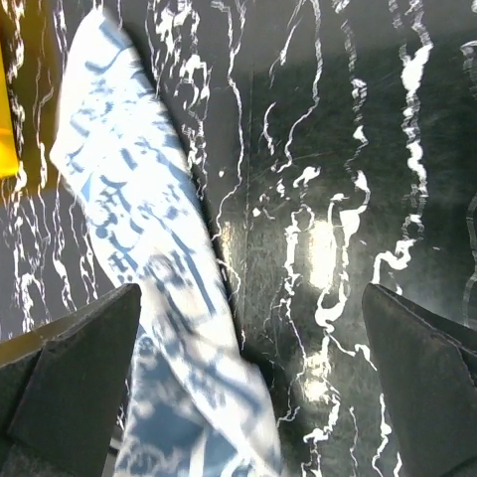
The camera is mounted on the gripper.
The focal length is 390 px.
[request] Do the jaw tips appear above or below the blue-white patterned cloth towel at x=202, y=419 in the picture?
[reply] Above.
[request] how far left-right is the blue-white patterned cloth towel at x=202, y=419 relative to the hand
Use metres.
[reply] Left by 0.043 m.
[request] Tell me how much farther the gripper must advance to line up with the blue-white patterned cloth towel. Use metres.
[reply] 0.015 m.
